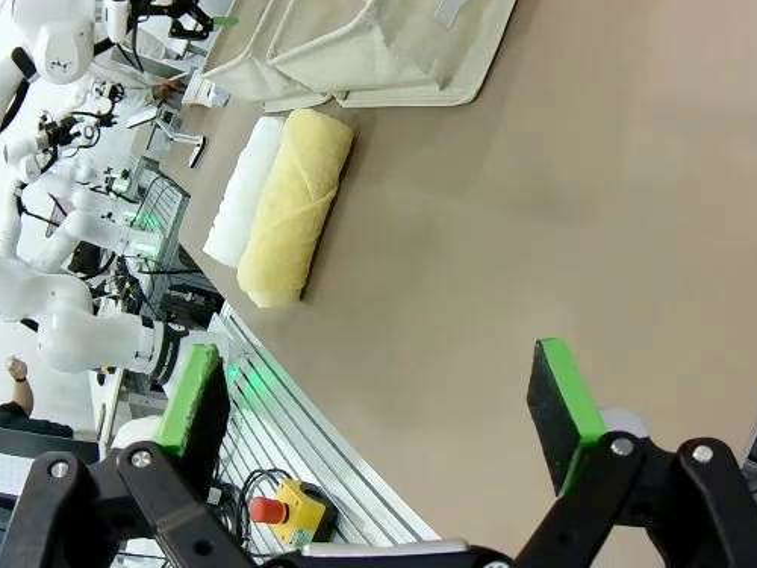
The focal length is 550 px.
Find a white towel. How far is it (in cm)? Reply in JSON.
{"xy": [244, 190], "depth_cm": 69.9}
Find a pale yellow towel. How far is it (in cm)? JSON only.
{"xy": [291, 206], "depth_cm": 58.9}
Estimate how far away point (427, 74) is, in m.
0.449
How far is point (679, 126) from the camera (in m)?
0.306
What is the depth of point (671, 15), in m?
0.331
